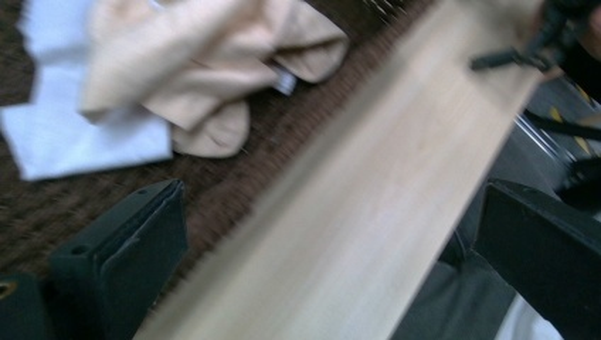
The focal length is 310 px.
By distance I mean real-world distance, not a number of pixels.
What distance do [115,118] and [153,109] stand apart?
2.9cm

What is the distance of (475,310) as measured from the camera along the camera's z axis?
36.2cm

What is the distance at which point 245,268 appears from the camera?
22.4 centimetres

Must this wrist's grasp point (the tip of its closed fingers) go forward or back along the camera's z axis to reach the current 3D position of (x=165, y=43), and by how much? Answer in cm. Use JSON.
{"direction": "forward", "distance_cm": 5.8}

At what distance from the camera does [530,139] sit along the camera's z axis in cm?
123.5

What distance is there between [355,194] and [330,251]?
2.02 inches

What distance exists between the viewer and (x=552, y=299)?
0.07 meters

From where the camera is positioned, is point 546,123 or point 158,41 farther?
point 546,123

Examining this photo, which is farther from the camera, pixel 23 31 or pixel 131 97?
pixel 23 31

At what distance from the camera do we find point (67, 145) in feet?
0.62

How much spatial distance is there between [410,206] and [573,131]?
129.9cm

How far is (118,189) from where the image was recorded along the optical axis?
20.3 cm

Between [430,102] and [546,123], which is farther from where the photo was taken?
[546,123]

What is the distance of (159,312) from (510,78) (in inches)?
16.14

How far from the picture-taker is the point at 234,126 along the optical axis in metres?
0.23

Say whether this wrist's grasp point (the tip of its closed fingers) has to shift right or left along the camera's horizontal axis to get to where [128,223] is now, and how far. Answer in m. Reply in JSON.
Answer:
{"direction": "left", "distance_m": 0.046}

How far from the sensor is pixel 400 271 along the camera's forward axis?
0.26 metres

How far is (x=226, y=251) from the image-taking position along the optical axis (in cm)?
22.2

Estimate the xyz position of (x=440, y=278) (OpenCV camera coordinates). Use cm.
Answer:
(17.8, 13.8, 39.2)

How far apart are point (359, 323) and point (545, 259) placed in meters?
0.20

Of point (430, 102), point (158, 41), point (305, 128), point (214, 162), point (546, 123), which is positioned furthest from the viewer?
point (546, 123)

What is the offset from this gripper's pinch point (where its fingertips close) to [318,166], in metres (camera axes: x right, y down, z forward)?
(0.005, -0.011, 0.141)

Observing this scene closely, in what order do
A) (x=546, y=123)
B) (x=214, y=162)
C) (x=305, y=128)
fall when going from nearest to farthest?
(x=305, y=128) < (x=214, y=162) < (x=546, y=123)

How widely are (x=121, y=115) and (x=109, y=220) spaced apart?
0.16 meters

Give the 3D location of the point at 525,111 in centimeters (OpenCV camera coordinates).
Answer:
(90.6, -23.9, 123.2)

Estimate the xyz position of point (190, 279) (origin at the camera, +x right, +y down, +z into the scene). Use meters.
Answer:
(-0.076, 0.076, 0.212)

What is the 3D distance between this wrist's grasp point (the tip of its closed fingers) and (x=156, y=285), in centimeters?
6.3
